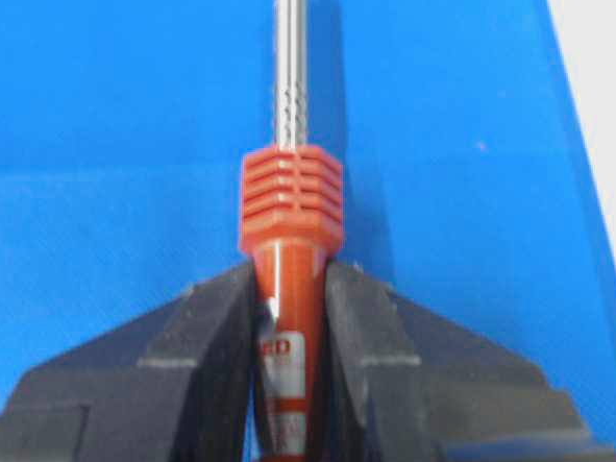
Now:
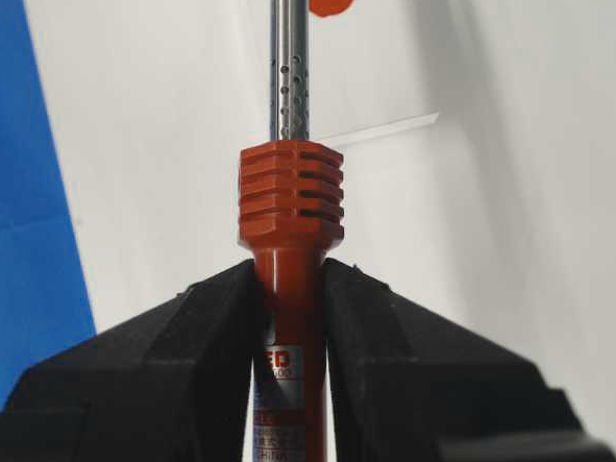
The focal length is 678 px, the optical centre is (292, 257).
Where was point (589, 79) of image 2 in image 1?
out of view
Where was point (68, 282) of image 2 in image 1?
[570, 195]
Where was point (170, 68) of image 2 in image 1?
out of view
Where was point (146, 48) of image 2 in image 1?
out of view
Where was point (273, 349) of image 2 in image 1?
moved
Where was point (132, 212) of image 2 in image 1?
out of view
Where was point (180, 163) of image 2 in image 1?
out of view
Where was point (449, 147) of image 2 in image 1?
out of view
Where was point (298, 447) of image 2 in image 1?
moved
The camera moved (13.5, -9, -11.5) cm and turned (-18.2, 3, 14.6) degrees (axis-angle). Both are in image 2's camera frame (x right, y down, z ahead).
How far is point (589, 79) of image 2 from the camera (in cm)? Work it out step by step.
In image 1: out of view, so can't triangulate
Estimated depth: about 23.8 cm
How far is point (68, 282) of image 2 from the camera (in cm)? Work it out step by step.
In image 1: (570, 195)
Lens distortion: small
Corrected for the turn = (570, 195) rotated by (18.2, -3, -14.6) degrees = (500, -103)
Disparity in x = 500 - 68 = 432 px
Pixels from centre = 500 - 292 = 208 px
Depth = (focal length * move right - pixels from centre * move ahead) / disparity = (678 * 13.5 - 208 * (-11.5)) / 432 = (9153 - (-2392)) / 432 = 11545 / 432 = 26.7 cm
